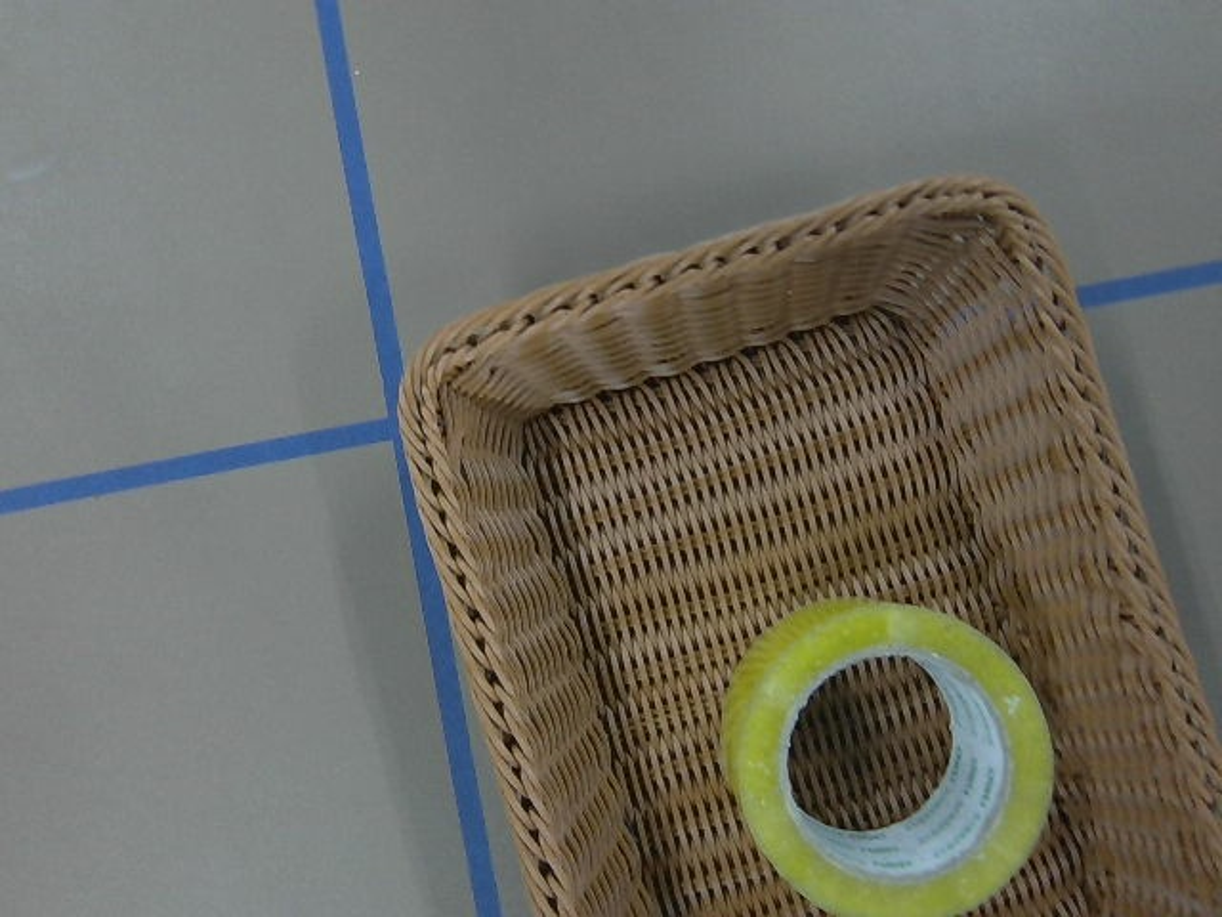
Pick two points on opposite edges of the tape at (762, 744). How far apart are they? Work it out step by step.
True size ~ 11.6 cm
Edges: (724, 757), (1053, 757)
Apparent size = 1053 - 724 = 329 px
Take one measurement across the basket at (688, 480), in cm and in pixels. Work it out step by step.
True size ~ 24.5 cm
Edges: (482, 716), (1146, 526)
Apparent size = sqrt((1146 - 482)**2 + (716 - 526)**2) = 691 px
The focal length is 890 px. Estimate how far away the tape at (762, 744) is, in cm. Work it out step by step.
Distance from the camera = focal length * true size / apparent size = 890 * 11.6 / 329 = 31.4 cm
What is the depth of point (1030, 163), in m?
0.391
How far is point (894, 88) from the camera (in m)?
0.392
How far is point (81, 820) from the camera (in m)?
0.368
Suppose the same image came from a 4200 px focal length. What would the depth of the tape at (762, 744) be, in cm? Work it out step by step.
Distance from the camera = focal length * true size / apparent size = 4200 * 11.6 / 329 = 148.1 cm
